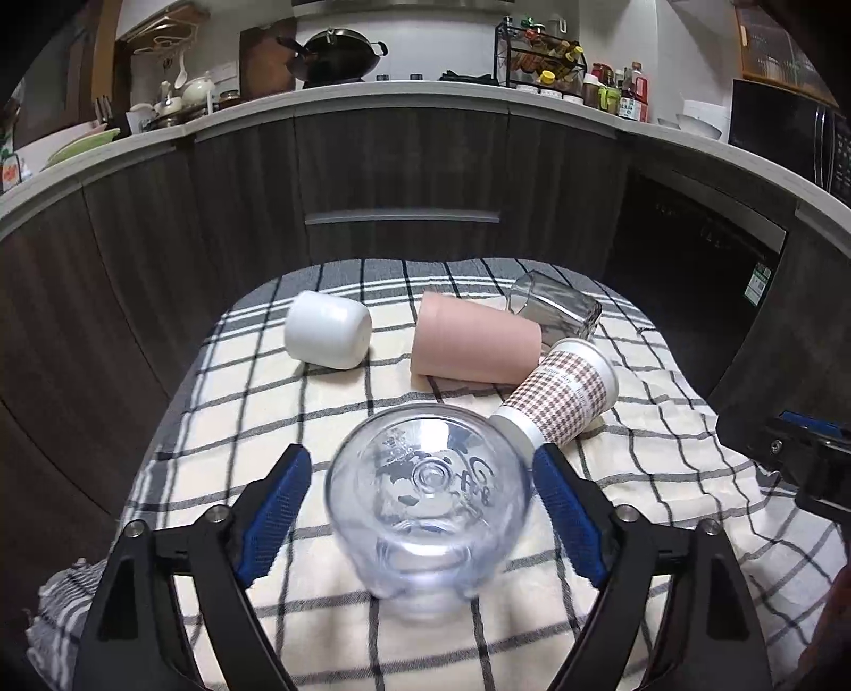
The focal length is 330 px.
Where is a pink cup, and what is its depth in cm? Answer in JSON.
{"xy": [474, 343], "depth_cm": 25.6}
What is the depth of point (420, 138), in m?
0.743
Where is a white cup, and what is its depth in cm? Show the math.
Location: (327, 330)
Edges: (320, 366), (334, 295)
Apparent size = √((334 - 320)² + (366 - 295)²) = 72 px
Actual size ≈ 6.4 cm
Distance from the camera = focal length · actual size / apparent size = 330 · 6.4 / 72 = 29.3 cm
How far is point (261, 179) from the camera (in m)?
0.776
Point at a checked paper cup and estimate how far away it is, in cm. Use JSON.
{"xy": [559, 396], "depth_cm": 20.9}
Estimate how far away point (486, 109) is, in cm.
68.2
